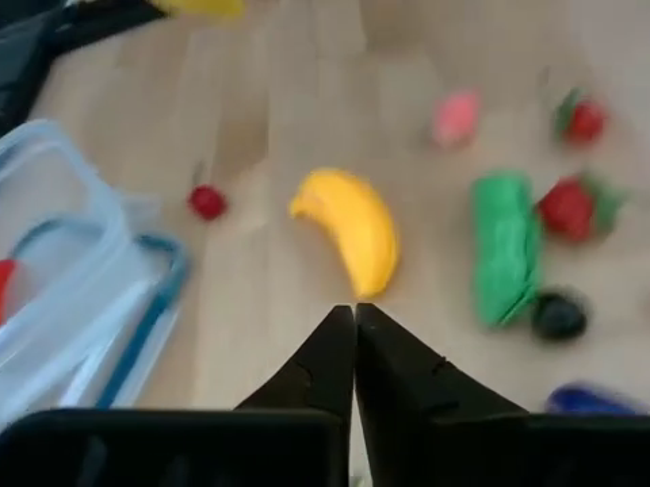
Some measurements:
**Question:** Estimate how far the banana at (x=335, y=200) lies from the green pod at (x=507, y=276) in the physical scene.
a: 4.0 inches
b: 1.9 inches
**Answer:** a

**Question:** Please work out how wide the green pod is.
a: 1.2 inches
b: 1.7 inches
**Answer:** a

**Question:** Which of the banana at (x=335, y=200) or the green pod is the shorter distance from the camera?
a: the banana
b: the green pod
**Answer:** b

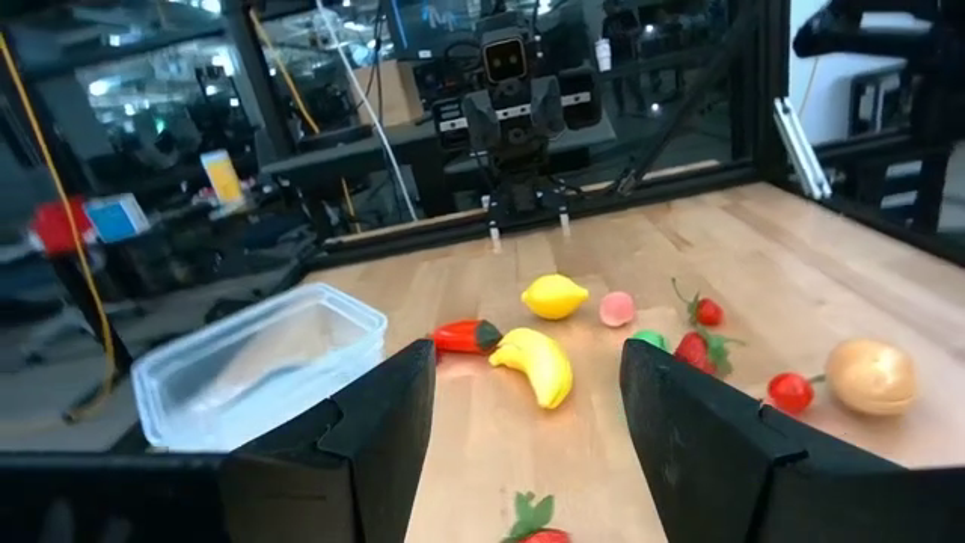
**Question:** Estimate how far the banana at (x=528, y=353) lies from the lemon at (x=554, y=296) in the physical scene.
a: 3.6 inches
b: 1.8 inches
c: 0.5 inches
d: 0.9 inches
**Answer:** a

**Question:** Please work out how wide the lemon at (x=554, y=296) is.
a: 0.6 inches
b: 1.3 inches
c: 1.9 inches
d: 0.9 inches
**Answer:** c

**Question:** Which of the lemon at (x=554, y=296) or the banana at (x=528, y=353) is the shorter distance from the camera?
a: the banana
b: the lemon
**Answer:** a

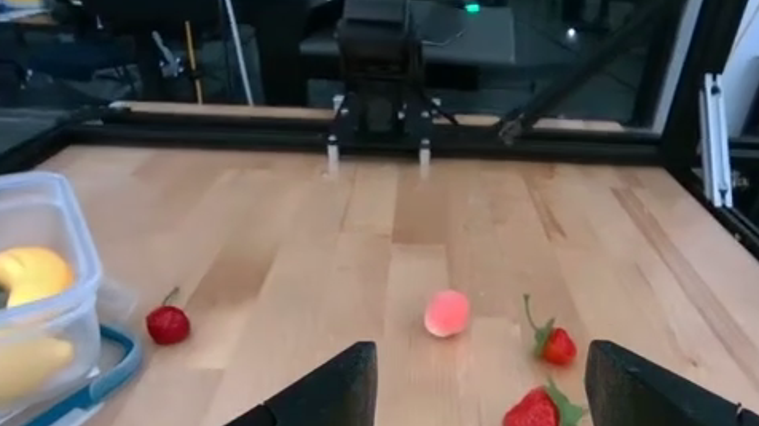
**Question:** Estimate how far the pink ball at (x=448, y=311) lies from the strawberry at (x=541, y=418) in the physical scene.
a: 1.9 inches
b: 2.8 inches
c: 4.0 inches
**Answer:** c

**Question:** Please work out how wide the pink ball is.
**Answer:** 1.2 inches

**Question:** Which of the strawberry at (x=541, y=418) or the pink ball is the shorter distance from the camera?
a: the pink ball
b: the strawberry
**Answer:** b

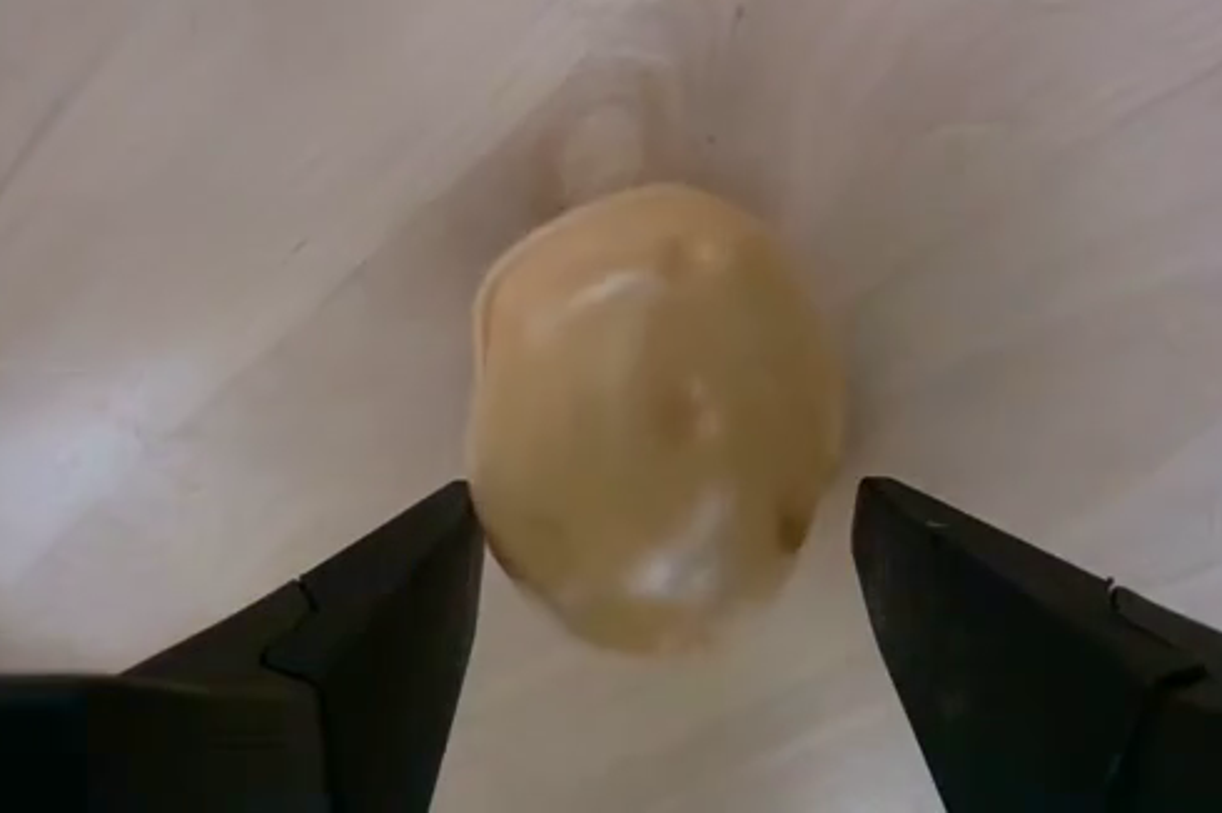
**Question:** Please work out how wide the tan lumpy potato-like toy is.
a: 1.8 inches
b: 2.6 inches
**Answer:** a

